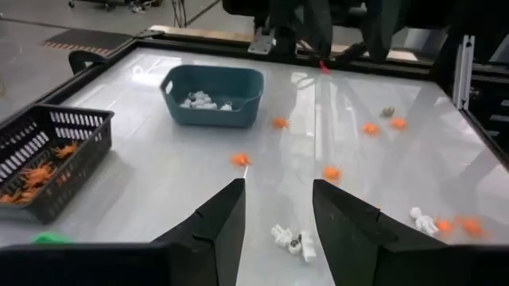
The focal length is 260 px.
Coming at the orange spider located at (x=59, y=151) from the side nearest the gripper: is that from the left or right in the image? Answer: Right.
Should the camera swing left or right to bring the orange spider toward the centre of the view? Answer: Left.
